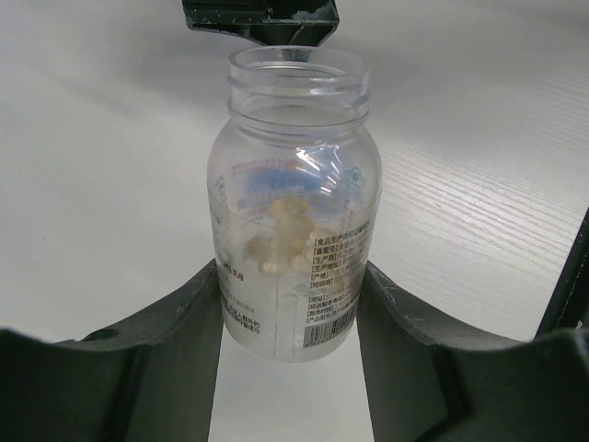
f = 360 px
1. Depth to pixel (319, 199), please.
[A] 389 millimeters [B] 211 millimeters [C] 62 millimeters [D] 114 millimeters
D
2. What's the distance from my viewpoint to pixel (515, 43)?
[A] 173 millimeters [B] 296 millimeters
B
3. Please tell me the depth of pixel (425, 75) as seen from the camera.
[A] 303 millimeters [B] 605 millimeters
A
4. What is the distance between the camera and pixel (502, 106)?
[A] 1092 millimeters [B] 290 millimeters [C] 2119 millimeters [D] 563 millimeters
B
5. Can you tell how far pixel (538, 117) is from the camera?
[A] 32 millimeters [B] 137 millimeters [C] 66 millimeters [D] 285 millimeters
D
